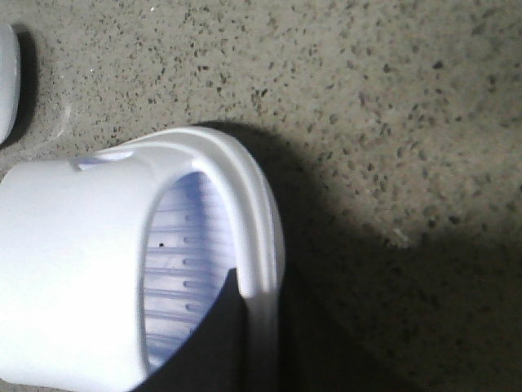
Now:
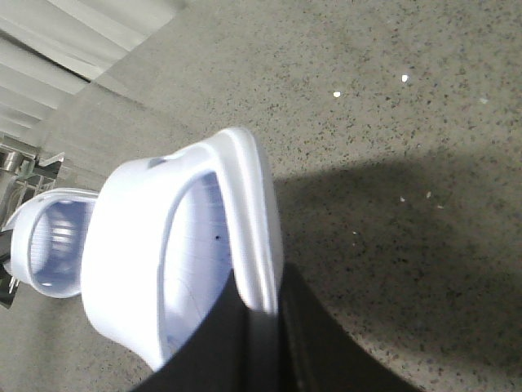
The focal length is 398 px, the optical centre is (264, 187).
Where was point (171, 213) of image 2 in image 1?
moved
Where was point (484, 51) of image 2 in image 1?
out of view
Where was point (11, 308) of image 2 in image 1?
out of view
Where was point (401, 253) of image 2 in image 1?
[201, 58]
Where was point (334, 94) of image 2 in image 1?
out of view
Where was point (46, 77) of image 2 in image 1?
out of view
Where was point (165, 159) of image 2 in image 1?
moved
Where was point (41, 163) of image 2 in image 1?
out of view
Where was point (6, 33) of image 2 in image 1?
out of view
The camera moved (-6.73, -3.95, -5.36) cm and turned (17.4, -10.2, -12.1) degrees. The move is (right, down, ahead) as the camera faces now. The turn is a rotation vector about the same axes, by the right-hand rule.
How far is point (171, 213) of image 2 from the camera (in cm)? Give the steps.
In image 1: it moved, so can't triangulate
Estimated depth ≈ 11.7 cm
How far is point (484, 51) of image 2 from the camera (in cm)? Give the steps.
In image 1: out of view, so can't triangulate
Estimated depth ≈ 23.4 cm
